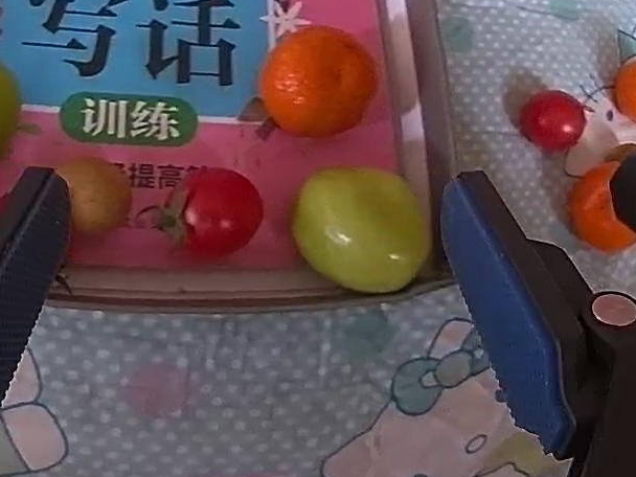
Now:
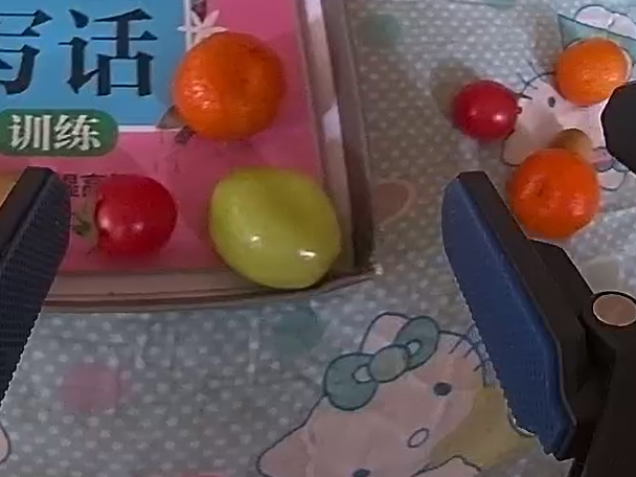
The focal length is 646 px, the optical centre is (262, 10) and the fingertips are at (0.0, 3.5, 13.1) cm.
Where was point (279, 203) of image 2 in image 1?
[371, 203]
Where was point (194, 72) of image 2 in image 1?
[287, 65]
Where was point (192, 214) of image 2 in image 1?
[275, 212]
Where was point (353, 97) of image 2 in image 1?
[440, 99]
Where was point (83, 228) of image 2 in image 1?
[165, 223]
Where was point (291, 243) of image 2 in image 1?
[381, 245]
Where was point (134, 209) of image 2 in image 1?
[222, 204]
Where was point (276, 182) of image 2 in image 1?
[369, 182]
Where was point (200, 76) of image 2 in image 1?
[294, 70]
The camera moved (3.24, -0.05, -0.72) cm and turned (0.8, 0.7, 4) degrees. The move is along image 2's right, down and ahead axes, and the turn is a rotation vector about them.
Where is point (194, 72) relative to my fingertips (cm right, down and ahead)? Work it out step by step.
Same point in image 1: (287, 65)
Lens distortion: small
With the camera's turn undone = (287, 65) rotated by (-0.8, -0.7, -4) degrees = (283, 72)
Disparity in x = 283 - 194 = 89 px
Pixels from centre = 283 - 262 = 21 px
Depth = (focal length * move right - pixels from centre * move ahead) / disparity = (646 * 3.24 - 21 * (-0.72)) / 89 = (2093.04 - (-15.12)) / 89 = 2108.16 / 89 = 23.7 cm
Right of the camera = (x - centre x) * depth / focal length = (194 - 262) * 23.7 / 646 = -2.5 cm
Down from the camera = (y - centre y) * depth / focal length = (72 - 10) * 23.7 / 646 = 2.3 cm
From the fingertips = (right, down, depth) - fingertips = (-2.5, 2.3, 23.7) - (0.0, 3.5, 13.1) = (-2.5, -1.2, 10.6) cm
Is that point where the fingertips would close? no
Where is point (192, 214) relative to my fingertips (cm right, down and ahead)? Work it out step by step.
Same point in image 1: (275, 212)
Lens distortion: small
With the camera's turn undone = (275, 212) rotated by (-0.8, -0.7, -4) degrees = (282, 221)
Disparity in x = 282 - 192 = 90 px
Pixels from centre = 282 - 262 = 20 px
Depth = (focal length * move right - pixels from centre * move ahead) / disparity = (646 * 3.24 - 20 * (-0.72)) / 90 = (2093.04 - (-14.4)) / 90 = 2107.44 / 90 = 23.4 cm
Right of the camera ≈ -2.6 cm
Down from the camera ≈ 7.7 cm
From the fingertips = (right, down, depth) - fingertips = (-2.6, 7.7, 23.4) - (0.0, 3.5, 13.1) = (-2.6, 4.2, 10.3) cm
Is that point where the fingertips would close? no
